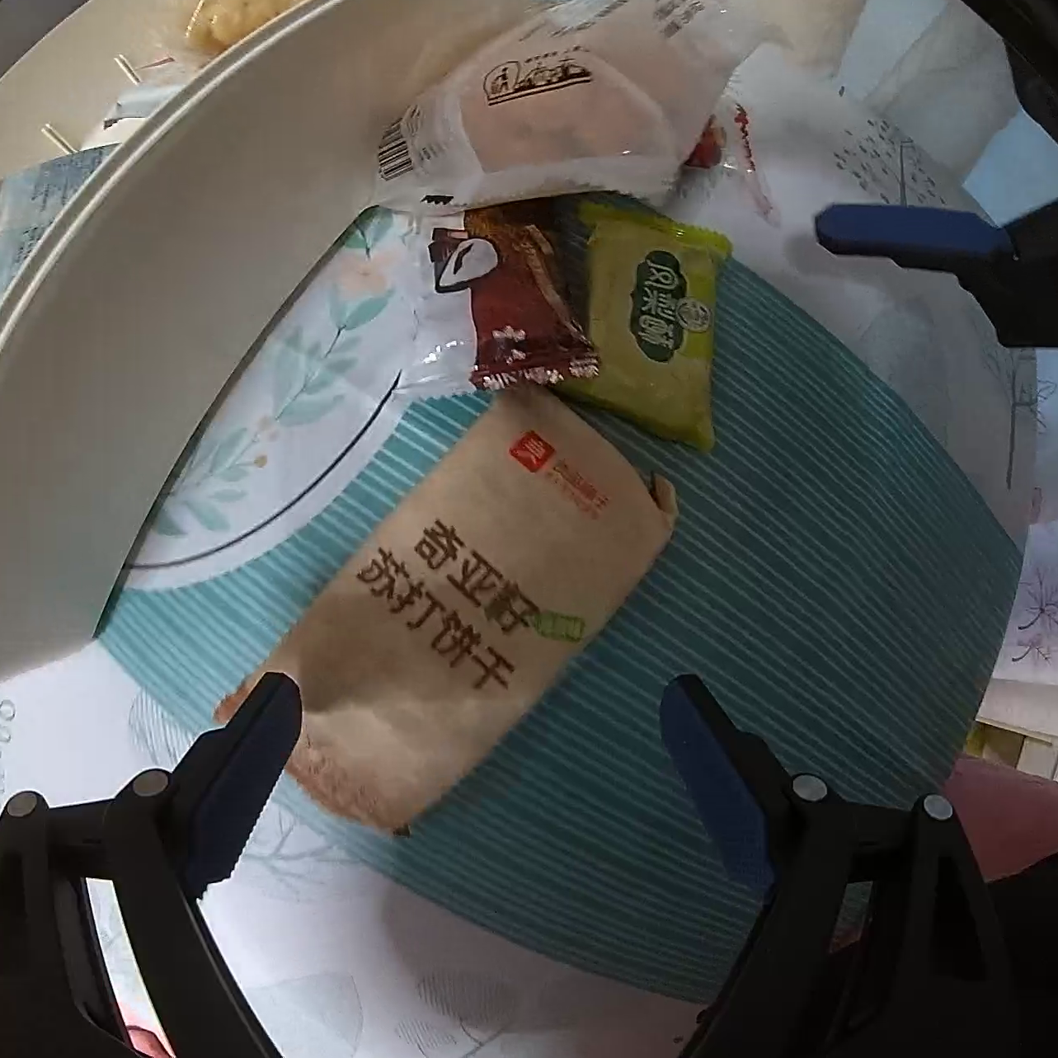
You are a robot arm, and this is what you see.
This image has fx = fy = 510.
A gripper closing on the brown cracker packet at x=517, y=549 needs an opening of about 58 mm.
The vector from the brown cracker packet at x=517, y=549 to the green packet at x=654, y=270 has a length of 89 mm.
